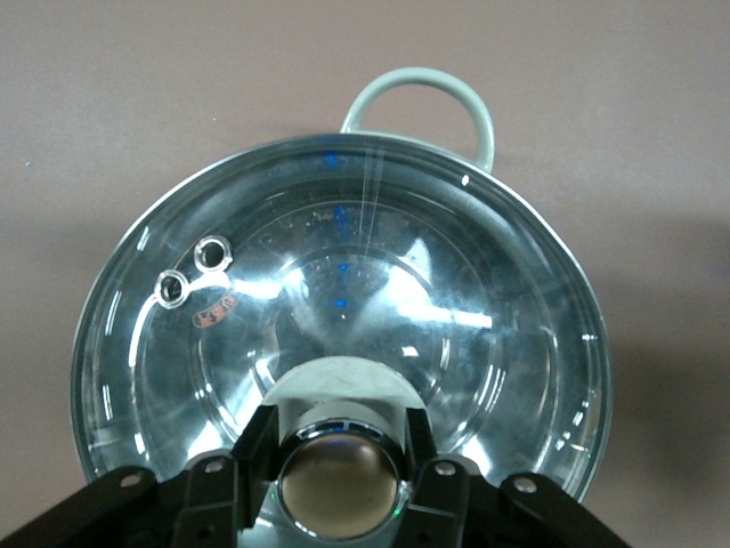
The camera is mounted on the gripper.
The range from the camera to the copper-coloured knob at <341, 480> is 14 centimeters.
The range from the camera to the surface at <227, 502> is 9 centimeters.
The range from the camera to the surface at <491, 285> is 21 centimeters.
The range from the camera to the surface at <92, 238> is 31 centimeters.
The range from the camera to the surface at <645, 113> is 32 centimeters.
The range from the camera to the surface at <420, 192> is 19 centimeters.
